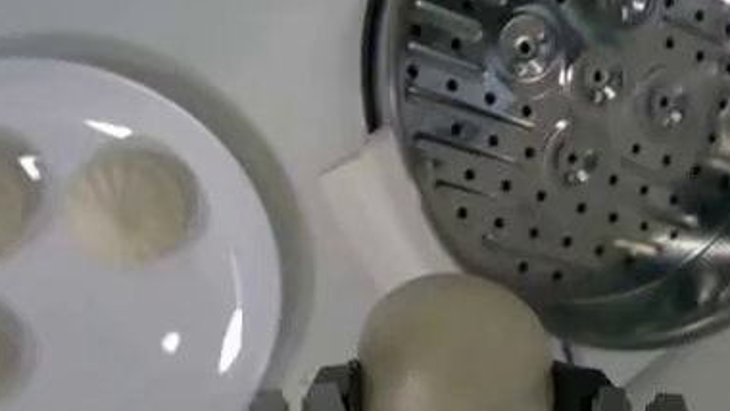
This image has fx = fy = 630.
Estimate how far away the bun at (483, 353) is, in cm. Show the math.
Physical size ≈ 7.1 cm
Endpoints: (358, 353), (554, 353)
Size in the image = 554 - 358 = 196 px
Depth = focal length · physical size / size in the image = 630 · 7.1 / 196 = 22.8 cm
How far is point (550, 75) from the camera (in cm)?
38.0
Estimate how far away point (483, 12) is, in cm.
36.1
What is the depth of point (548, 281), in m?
0.407
